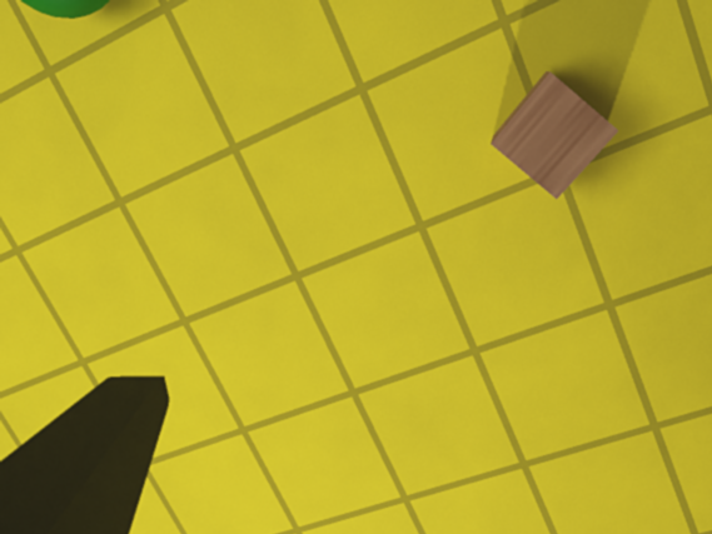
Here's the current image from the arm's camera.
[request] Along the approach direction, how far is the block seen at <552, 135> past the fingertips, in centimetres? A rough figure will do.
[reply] The block seen at <552, 135> is 15 centimetres ahead.
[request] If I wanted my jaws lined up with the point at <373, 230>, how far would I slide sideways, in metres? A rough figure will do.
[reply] Approximately 0.02 metres left.
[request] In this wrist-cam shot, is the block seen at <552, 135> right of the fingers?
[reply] Yes
